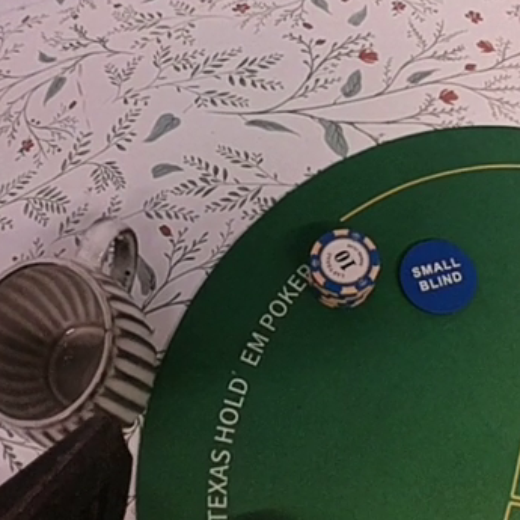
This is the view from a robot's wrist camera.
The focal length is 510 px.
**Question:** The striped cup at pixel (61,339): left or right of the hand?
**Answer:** Left

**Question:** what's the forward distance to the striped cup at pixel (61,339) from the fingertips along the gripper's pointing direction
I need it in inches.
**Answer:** 6 inches

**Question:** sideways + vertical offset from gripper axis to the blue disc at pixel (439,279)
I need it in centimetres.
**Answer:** Right 6 centimetres / down 10 centimetres

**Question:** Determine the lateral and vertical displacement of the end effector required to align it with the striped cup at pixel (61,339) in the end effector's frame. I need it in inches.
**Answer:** Left 6 inches / down 4 inches

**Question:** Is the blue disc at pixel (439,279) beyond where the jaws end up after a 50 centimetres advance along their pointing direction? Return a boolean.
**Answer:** False

